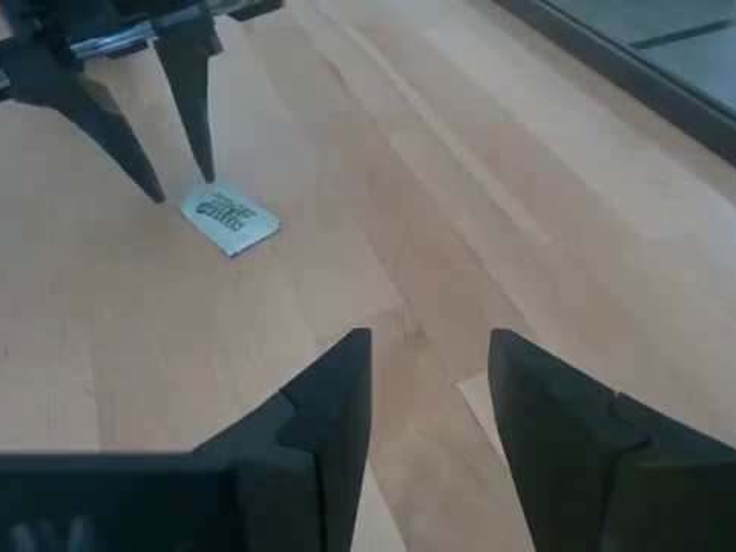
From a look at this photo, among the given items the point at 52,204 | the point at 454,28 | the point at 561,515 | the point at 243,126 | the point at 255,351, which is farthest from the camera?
the point at 454,28

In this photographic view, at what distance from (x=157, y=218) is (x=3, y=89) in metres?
0.090

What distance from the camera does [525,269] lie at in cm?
25.9

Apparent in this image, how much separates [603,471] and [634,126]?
352 mm

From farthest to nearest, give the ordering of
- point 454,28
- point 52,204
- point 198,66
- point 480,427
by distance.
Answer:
point 454,28
point 52,204
point 198,66
point 480,427

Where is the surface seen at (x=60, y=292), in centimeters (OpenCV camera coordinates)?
(-15.1, 0.8, 25.2)

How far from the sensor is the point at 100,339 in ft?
0.766

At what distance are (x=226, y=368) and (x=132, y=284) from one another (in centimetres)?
7.3

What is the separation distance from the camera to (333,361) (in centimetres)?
8.7

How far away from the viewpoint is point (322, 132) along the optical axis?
339 millimetres

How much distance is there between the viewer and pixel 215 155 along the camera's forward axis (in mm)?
324

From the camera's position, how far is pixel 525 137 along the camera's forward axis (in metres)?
0.335

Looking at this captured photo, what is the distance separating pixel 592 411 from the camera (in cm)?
6.7

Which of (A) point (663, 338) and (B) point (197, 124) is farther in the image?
(B) point (197, 124)

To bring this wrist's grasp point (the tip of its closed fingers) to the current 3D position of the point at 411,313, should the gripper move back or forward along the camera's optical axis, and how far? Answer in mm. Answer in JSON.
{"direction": "forward", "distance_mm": 132}

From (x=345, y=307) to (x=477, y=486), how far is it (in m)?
0.101

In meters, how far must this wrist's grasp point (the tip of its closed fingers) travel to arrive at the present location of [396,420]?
0.106

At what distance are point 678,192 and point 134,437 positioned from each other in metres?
0.321

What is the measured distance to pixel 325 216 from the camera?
285 mm

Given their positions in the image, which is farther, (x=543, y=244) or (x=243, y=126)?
(x=243, y=126)

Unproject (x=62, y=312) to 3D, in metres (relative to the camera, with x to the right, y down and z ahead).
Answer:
(-0.145, 0.017, 0.244)

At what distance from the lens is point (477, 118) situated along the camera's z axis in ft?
1.150

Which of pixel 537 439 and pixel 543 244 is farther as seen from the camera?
pixel 543 244

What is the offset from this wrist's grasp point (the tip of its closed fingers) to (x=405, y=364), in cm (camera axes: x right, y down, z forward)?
(0.1, 2.1, 11.5)

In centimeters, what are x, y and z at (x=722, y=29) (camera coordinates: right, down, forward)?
(190.0, -131.8, 256.0)

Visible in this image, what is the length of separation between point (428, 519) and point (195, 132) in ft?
0.720

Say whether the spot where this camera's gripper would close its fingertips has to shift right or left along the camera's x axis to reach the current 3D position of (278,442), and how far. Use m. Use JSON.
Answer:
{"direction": "left", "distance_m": 0.027}
